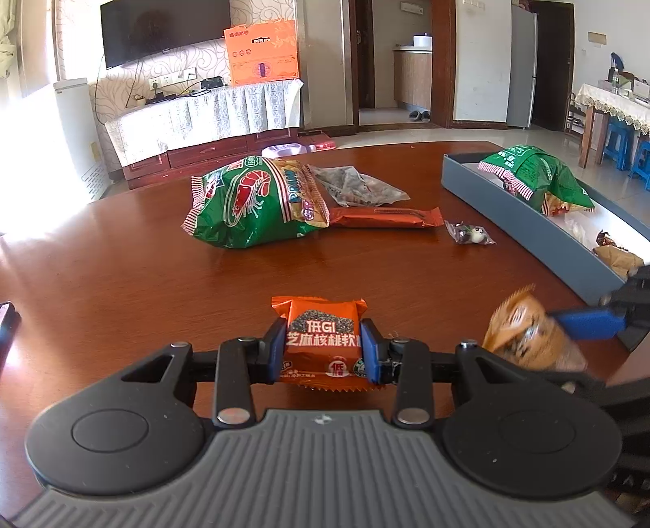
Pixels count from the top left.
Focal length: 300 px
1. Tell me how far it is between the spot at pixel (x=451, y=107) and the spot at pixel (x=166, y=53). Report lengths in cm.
243.6 centimeters
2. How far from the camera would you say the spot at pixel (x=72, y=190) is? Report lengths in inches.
52.6 inches
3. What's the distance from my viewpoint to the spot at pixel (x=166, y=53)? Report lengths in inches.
61.6 inches
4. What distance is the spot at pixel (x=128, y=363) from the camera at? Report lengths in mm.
174 millimeters
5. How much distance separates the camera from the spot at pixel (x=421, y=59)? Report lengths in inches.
103.7 inches
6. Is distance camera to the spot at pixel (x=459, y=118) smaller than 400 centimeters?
Yes
